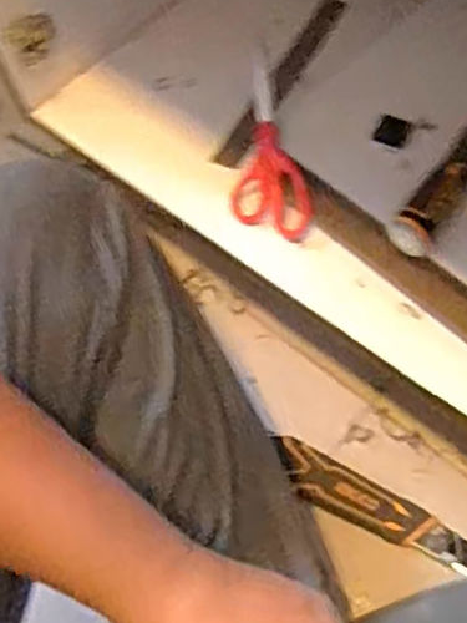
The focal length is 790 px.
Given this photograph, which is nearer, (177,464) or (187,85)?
(177,464)

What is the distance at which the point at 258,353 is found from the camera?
81.9cm

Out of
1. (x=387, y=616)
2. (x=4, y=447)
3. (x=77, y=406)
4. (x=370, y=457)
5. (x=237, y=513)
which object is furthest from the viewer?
(x=370, y=457)

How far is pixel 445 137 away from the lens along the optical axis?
66.2 centimetres

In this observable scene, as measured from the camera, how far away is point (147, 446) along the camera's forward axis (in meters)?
0.523

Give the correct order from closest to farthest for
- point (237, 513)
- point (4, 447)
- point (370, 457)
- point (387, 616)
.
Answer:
point (4, 447) < point (237, 513) < point (387, 616) < point (370, 457)

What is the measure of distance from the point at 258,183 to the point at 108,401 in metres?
0.295

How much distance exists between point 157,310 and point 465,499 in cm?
36.0

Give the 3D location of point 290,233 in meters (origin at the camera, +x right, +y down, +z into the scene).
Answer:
(0.051, -0.069, 0.696)

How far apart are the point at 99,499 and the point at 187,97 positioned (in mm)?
553

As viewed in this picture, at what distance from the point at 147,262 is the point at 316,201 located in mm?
207

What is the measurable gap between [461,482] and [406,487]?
2.00 inches

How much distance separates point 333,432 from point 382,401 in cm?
5.7

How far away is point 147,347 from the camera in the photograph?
0.530 m

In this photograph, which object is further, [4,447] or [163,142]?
[163,142]

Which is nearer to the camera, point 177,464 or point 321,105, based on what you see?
point 177,464

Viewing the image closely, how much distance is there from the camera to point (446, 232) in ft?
1.977

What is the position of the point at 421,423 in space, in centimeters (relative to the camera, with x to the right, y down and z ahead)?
(17.8, 10.5, 74.1)

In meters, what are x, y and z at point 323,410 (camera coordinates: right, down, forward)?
(0.089, 0.097, 0.781)

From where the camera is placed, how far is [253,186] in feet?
2.391

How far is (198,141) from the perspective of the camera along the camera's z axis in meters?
0.793

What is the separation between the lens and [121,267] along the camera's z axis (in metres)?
0.528

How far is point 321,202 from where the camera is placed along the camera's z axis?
2.250ft
